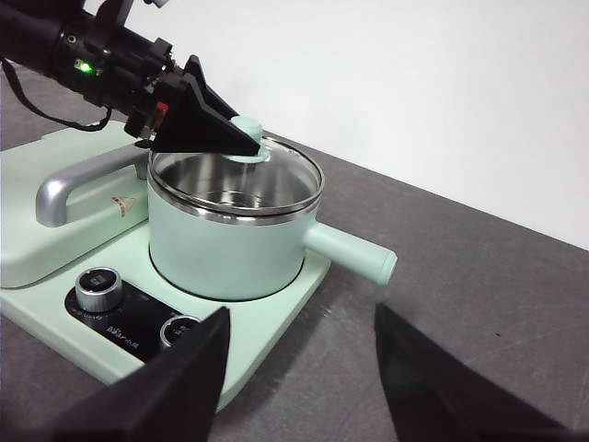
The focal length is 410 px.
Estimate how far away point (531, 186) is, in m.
0.670
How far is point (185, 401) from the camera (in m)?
0.087
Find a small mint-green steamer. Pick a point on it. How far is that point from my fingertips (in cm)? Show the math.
Where the fingertips would meet: pixel (305, 319), depth ≈ 12.3 cm
Small mint-green steamer: pixel (234, 225), depth ≈ 31.8 cm
Ahead = object depth - fingertip depth = 31.8 - 12.3 = 19.5 cm
Right of the fingertips ≈ -5.3 cm
Down from the fingertips ≈ -2.6 cm
Straight-line distance = √(ahead² + right² + down²) = √(19.5² + (-5.3)² + (-2.6)²) = 20.4 cm
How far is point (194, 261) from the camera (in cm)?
34.1
